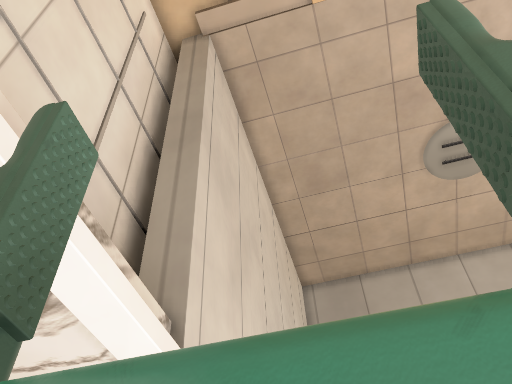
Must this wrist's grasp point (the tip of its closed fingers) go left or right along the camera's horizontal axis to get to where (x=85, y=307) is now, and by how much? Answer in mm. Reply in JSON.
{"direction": "left", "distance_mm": 150}

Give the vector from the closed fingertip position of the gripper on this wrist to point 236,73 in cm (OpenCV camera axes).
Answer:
(-5.1, -30.3, 118.3)

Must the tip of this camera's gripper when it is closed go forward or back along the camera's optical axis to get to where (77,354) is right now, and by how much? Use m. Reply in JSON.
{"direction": "forward", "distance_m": 0.392}

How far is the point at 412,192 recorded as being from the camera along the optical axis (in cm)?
165.6

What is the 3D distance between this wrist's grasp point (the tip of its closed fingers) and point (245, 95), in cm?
125.6

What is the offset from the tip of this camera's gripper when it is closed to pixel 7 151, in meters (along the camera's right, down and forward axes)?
(-0.165, 0.004, 0.177)

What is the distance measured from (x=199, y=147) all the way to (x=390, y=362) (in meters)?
0.843

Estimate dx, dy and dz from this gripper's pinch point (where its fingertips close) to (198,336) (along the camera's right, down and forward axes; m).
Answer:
(-0.072, 0.225, 0.484)

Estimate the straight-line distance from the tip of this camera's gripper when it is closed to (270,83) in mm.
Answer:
1241

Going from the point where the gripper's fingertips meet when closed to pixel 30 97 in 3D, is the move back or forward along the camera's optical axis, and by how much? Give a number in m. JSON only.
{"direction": "forward", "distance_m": 0.447}

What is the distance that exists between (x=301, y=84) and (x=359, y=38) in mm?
201

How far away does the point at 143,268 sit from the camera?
2.245ft

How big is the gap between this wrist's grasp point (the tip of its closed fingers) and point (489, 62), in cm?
7.0

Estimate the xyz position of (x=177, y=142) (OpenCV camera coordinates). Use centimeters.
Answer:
(-15.2, -9.6, 90.7)

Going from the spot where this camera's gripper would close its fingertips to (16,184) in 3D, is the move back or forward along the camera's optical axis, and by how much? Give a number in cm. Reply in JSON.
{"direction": "back", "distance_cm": 2.9}

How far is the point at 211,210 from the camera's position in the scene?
0.845 metres

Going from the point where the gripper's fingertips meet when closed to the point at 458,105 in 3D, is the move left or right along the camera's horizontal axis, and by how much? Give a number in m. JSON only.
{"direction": "right", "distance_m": 0.053}

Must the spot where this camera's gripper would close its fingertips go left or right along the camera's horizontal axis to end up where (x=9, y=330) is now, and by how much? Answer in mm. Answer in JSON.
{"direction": "left", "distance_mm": 49}

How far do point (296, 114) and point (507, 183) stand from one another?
135.3 centimetres

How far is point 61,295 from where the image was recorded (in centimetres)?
41.2
